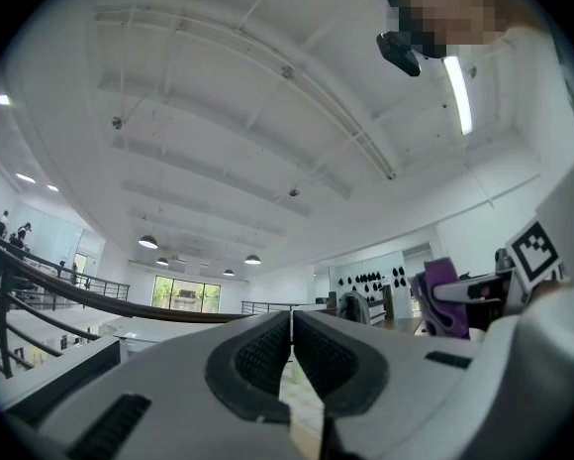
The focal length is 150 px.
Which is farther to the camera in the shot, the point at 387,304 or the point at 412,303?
the point at 412,303

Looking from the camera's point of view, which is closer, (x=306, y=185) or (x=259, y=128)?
(x=259, y=128)

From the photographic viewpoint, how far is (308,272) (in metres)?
4.618

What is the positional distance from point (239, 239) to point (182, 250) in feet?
8.527

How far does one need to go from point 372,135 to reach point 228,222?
4575 millimetres

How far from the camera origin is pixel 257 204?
421.2 cm

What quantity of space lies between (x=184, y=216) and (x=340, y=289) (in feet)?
20.433

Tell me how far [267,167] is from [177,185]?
2.506 metres

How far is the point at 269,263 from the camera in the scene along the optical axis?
5.791 metres

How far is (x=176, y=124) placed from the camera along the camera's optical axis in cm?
202.4

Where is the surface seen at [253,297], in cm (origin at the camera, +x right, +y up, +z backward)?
(-134.9, -274.5, -561.4)

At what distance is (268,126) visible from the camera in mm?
2259

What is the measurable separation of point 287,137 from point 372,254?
4.209 metres

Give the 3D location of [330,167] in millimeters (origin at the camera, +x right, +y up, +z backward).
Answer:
(925, 1365, -3019)

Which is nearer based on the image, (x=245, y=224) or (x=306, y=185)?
(x=306, y=185)

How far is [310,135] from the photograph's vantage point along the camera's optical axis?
2.392 meters

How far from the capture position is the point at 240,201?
13.461 ft

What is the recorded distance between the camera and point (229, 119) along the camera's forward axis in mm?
2083

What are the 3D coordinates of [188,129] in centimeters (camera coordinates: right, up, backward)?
(-181.0, 186.5, -216.4)

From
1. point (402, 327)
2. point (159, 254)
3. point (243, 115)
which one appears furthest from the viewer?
point (159, 254)

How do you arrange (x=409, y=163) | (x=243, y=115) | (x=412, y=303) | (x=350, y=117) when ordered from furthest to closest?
(x=412, y=303), (x=409, y=163), (x=243, y=115), (x=350, y=117)

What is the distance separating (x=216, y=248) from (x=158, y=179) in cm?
371.0

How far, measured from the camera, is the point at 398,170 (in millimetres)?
2571
